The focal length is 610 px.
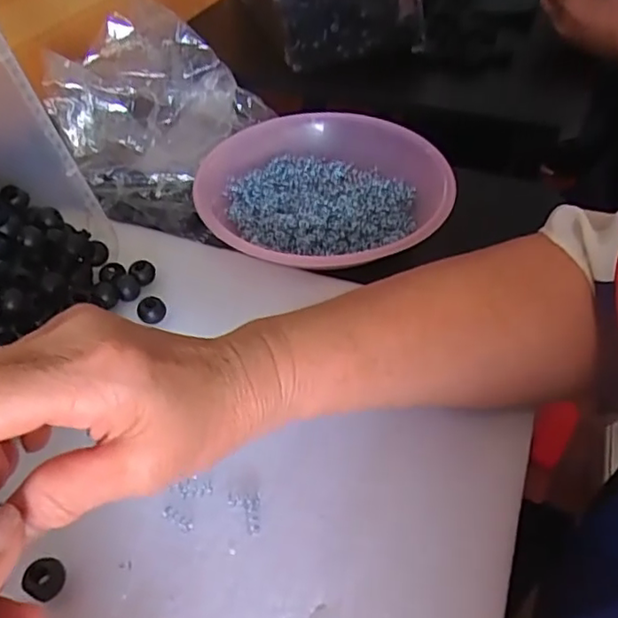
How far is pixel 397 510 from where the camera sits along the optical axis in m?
0.31

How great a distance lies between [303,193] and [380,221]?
0.226 ft

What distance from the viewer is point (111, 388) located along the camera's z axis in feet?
0.69

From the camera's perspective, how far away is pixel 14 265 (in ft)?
1.21

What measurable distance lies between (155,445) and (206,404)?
2.6cm

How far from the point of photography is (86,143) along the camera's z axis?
48.8 cm

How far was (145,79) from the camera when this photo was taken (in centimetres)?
47.6

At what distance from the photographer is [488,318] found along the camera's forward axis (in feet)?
1.01

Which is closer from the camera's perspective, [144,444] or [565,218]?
[144,444]

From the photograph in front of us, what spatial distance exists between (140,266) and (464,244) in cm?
27.4

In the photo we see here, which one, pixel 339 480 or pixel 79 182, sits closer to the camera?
pixel 339 480

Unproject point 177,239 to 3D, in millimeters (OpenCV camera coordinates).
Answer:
(-96, -51, 449)

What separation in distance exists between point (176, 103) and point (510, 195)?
11.70 inches

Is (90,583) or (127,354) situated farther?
(90,583)

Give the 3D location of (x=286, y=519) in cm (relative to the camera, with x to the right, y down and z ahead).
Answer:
(-1.1, 10.2, 30.4)

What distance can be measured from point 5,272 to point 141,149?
0.17 meters

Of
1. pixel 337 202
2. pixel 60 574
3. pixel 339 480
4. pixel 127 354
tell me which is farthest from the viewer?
pixel 337 202

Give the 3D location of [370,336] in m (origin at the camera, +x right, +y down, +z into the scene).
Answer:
(0.029, 0.013, 0.287)

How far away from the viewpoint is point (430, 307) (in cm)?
30.9

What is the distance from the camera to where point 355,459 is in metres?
0.32

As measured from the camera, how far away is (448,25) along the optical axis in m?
0.73

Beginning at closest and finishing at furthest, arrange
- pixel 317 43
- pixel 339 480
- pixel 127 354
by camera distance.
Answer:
pixel 127 354 → pixel 339 480 → pixel 317 43

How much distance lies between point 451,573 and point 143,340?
0.582 ft
